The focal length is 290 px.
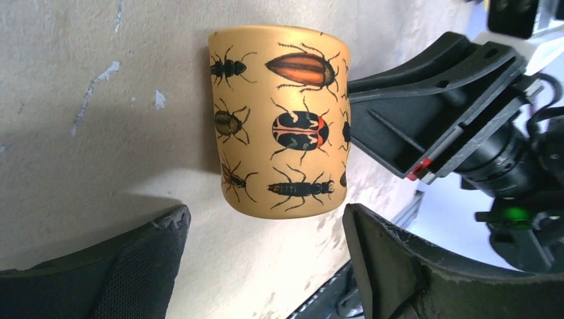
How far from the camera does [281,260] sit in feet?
0.826

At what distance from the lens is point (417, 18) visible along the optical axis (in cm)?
33.6

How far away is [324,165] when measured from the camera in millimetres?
121

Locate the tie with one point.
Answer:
(275, 120)

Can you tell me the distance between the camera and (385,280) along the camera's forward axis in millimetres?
102

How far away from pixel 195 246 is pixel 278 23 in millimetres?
136

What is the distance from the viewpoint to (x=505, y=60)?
6.63 inches

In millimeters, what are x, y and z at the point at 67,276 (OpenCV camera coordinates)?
(-50, 26, 65)

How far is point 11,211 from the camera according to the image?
0.093 metres

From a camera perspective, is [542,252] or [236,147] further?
[542,252]

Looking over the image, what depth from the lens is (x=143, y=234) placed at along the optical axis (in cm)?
10.1

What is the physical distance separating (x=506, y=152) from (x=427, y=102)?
82 millimetres

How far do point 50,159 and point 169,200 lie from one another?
53 mm

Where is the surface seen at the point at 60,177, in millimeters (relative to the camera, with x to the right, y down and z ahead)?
(-81, 6, 101)

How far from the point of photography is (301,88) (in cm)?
10.9

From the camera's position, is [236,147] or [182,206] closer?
[236,147]

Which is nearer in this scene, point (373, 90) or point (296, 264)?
point (373, 90)

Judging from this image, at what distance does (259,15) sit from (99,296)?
5.48 inches
